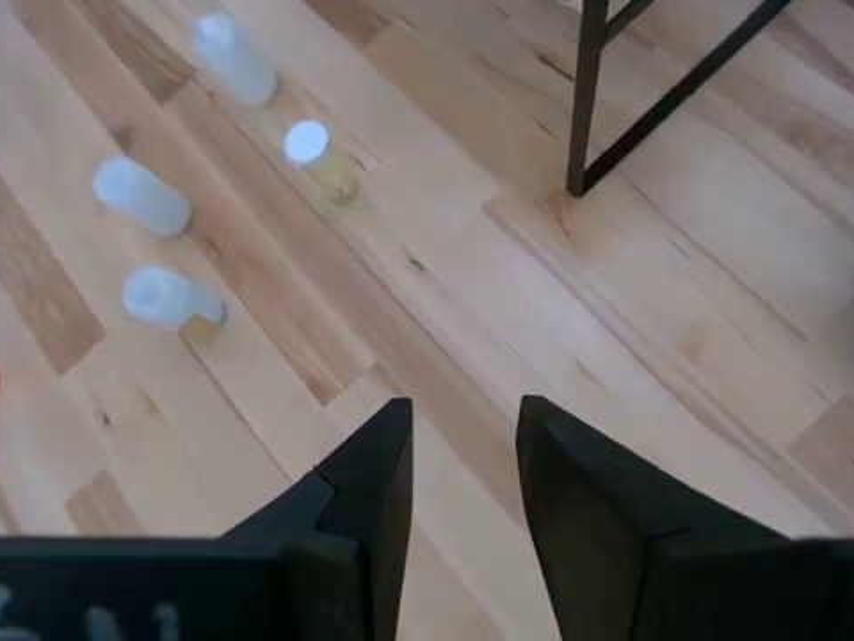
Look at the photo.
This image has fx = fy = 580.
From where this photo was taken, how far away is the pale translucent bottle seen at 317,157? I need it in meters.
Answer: 0.326 m
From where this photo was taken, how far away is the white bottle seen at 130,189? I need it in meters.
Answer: 0.352 m
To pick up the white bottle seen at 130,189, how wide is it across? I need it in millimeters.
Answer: 32 mm
